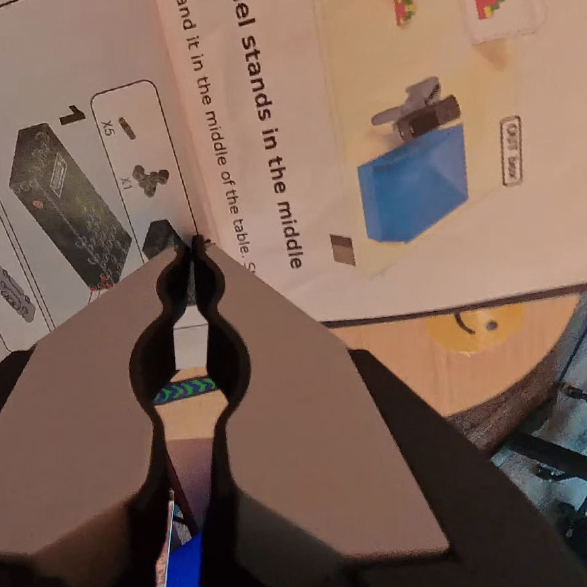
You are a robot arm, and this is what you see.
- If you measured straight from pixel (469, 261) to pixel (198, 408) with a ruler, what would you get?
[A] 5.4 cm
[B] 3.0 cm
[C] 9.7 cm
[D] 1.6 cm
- [C]
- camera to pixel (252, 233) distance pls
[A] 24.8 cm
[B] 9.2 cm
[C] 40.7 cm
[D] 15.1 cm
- [D]
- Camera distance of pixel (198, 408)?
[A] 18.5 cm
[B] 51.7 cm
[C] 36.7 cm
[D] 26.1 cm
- [A]
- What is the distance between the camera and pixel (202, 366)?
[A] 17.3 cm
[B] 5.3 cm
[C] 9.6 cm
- [A]
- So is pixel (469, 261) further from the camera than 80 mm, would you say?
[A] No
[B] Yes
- [B]
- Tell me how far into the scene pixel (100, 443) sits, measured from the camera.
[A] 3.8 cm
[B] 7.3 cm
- [B]
